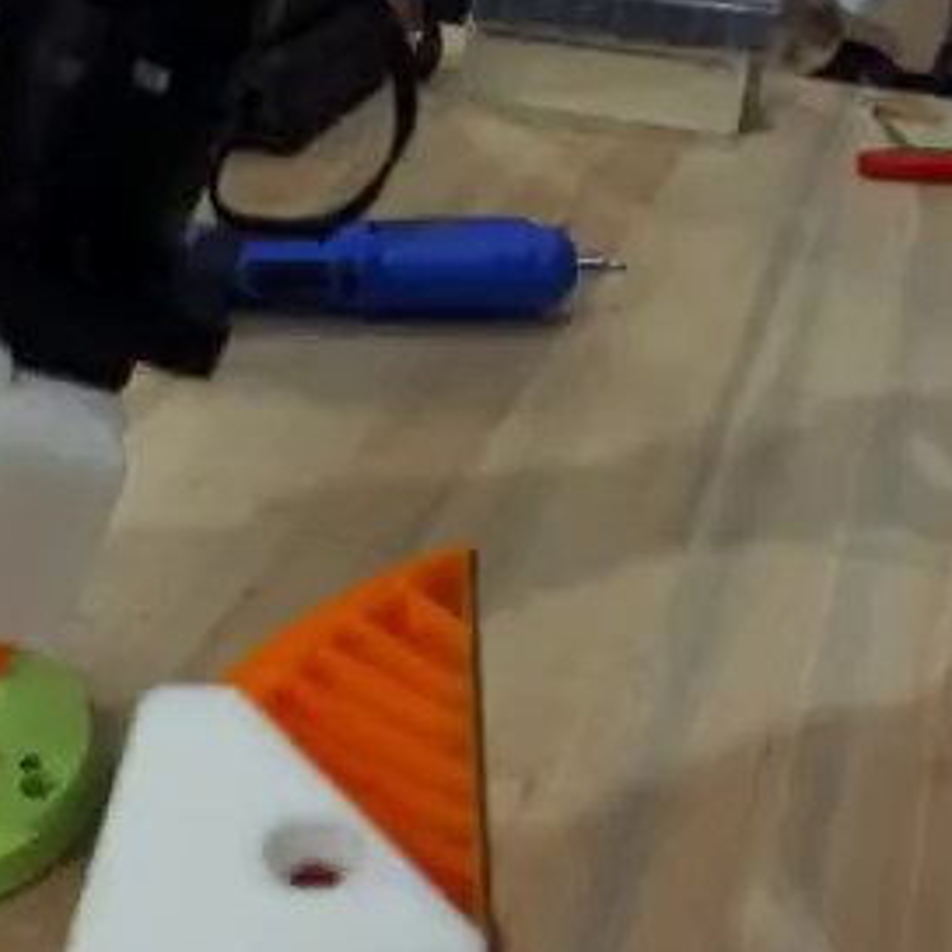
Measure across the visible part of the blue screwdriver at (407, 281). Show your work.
True span ≈ 4.2 cm
Endpoints: (407, 222), (407, 316)
Span in pixels = 316 − 222 = 94 px
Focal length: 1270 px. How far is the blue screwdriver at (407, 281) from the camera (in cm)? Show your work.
Distance = focal length × true span ÷ span in pixels = 1270 × 4.2 ÷ 94 = 56.7 cm
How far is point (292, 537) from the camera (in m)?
0.469
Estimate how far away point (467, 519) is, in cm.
48.1
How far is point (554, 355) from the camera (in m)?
0.585
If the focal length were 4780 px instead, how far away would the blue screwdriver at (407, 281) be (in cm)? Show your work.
Distance = focal length × true span ÷ span in pixels = 4780 × 4.2 ÷ 94 = 213.6 cm
